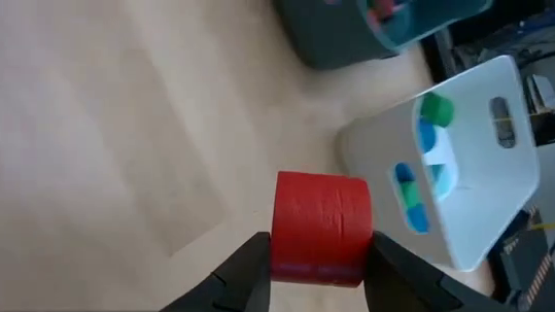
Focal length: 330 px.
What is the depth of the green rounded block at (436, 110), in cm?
31.8
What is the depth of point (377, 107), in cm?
32.5
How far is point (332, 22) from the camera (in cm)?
22.1
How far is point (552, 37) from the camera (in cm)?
217.7
